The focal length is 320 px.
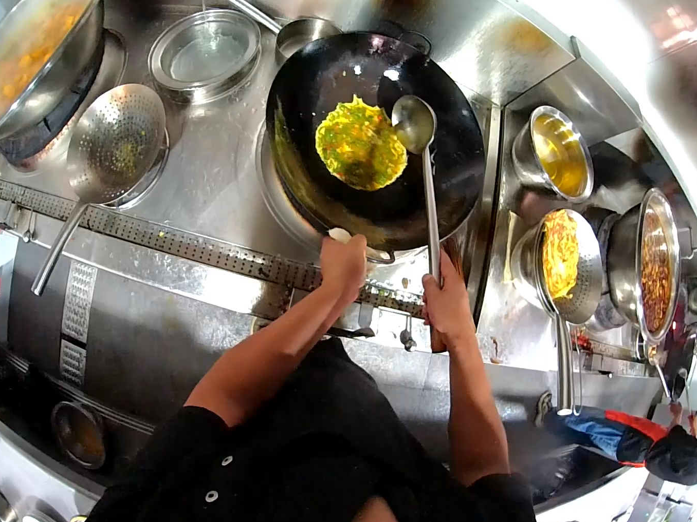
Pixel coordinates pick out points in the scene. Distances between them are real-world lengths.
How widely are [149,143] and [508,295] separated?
1.027 m

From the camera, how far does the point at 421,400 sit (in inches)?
61.46

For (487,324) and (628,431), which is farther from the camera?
(628,431)

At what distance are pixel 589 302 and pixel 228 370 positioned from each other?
86.7cm

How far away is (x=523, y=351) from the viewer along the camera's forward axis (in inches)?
31.60

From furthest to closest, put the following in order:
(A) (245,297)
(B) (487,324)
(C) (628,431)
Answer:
(C) (628,431), (B) (487,324), (A) (245,297)

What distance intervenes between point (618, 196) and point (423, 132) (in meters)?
1.182

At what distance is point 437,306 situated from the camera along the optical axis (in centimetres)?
43.6

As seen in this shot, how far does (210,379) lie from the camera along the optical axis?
34.0 cm

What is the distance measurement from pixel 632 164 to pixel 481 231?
87.0cm

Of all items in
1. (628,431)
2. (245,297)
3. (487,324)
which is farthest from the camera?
(628,431)

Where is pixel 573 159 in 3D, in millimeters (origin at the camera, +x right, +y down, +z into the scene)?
(688, -327, 763)

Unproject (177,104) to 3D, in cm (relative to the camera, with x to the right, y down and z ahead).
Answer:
(-45.6, -41.8, 67.4)

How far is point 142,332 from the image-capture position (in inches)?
49.14

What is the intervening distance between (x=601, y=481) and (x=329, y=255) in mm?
2316

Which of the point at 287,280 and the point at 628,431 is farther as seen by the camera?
the point at 628,431

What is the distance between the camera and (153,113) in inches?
23.56

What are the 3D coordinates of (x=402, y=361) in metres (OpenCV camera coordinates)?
(0.275, 0.522, 1.569)

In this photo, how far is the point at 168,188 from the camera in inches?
26.47

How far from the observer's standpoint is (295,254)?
736mm

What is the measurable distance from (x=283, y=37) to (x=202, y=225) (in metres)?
0.545

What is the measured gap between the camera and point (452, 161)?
2.242 ft
